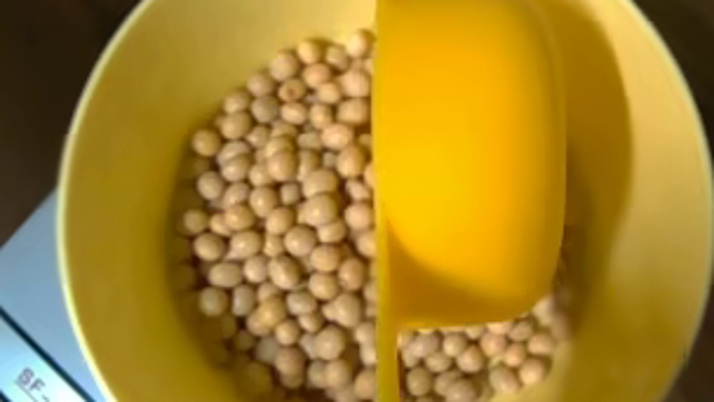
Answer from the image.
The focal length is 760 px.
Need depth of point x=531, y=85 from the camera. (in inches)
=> 4.8 in
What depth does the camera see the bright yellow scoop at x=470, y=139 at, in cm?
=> 11.8 cm
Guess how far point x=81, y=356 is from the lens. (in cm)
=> 20.0 cm
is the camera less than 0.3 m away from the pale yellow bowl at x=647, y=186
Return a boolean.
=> true
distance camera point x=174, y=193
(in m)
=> 0.166 m
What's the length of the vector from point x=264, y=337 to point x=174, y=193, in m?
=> 0.037 m
